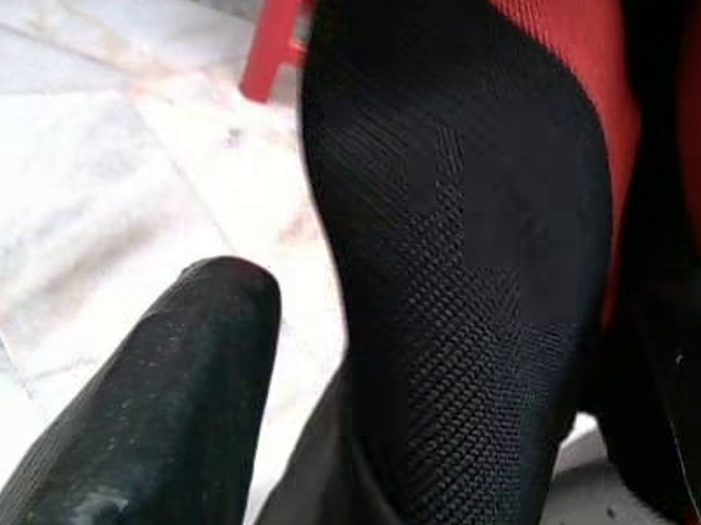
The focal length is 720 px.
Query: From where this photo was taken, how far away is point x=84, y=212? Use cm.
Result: 98.8 cm
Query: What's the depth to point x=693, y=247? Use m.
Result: 0.100 m
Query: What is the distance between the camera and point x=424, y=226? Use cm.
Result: 8.0 cm
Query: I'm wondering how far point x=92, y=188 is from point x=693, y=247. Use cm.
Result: 100.4 cm
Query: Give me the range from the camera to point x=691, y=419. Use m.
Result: 0.082 m
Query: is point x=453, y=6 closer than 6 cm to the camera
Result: no
